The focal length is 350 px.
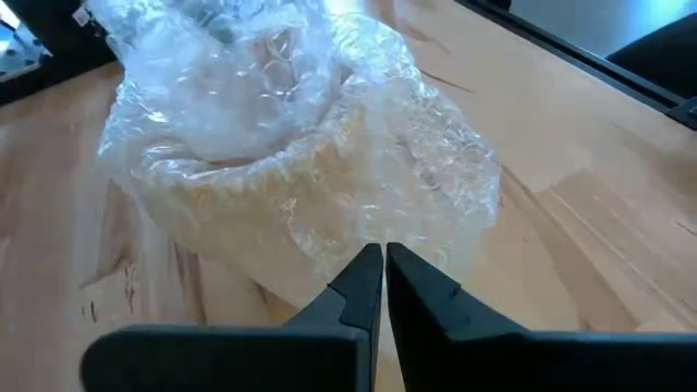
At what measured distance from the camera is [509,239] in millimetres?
180

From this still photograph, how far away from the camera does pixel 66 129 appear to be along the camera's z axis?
0.336 metres

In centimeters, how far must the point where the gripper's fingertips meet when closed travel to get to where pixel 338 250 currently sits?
2.3

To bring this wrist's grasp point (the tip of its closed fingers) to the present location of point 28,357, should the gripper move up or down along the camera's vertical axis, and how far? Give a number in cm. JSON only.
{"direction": "down", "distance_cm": 6.7}

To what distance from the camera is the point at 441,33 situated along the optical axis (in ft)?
1.009

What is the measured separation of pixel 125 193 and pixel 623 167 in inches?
12.78

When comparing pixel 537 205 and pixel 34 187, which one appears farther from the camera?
pixel 34 187

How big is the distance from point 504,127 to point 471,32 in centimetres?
12.2

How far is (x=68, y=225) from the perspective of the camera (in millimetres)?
251

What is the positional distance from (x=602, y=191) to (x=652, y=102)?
8.1cm

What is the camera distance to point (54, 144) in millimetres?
322

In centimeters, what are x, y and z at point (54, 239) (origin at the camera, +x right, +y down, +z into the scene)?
(-20.9, 2.7, 24.6)

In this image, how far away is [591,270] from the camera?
0.163 metres

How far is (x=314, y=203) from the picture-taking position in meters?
0.125

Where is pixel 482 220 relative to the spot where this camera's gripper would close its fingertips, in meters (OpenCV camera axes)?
(0.042, -0.011, 0.030)

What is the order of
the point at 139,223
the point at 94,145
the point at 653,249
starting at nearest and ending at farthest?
the point at 653,249 → the point at 139,223 → the point at 94,145

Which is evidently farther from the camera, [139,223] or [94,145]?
[94,145]

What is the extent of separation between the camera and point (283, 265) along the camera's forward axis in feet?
0.426

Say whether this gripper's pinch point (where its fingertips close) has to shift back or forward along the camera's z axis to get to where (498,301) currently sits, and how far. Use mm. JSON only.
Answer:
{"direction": "forward", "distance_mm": 53}

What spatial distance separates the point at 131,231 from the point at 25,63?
0.318 metres

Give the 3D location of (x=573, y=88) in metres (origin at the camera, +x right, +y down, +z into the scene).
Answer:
(0.150, -0.076, 0.236)

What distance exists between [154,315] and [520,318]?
0.188 meters

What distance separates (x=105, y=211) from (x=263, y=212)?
19.8 cm

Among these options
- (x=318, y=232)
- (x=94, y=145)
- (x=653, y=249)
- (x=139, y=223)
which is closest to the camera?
(x=318, y=232)

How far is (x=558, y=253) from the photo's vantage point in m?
0.170

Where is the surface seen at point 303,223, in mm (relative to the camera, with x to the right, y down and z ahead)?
(-17, 8, 125)
